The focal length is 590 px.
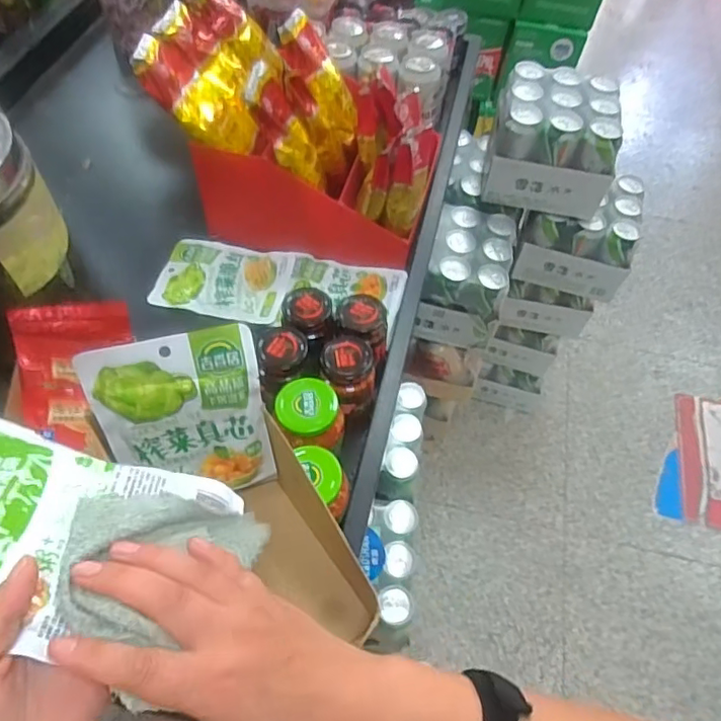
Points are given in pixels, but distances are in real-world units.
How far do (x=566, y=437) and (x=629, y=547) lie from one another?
29.5cm

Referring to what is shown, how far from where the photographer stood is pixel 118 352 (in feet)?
1.45

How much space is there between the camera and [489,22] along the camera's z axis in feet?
5.08

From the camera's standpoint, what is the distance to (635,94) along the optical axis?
2.15 m

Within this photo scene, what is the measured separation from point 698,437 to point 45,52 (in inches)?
65.98

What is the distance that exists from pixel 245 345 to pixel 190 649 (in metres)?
0.23

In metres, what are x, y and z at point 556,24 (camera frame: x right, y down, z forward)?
(0.503, -0.862, 1.508)

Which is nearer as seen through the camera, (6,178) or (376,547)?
(6,178)

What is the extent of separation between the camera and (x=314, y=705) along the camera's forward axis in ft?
0.99

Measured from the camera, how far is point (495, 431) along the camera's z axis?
1.52 m

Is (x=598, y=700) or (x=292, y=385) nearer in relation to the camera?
(x=292, y=385)

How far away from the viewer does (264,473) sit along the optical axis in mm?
537

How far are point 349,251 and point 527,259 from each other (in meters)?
0.45

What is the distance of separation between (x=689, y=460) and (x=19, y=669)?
157.4cm

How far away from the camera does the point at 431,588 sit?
4.312 ft

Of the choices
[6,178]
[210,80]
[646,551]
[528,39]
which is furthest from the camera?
[528,39]

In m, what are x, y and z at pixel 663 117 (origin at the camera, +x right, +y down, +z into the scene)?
(1.067, -0.854, 2.068)

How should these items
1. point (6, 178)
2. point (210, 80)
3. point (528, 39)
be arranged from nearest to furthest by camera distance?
point (6, 178), point (210, 80), point (528, 39)

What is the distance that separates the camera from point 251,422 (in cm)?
49.7

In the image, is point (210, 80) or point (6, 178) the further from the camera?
point (210, 80)

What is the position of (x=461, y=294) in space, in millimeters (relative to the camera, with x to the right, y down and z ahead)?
(167, -110, 975)

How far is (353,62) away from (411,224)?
288mm

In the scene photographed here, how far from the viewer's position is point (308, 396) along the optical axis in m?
0.61
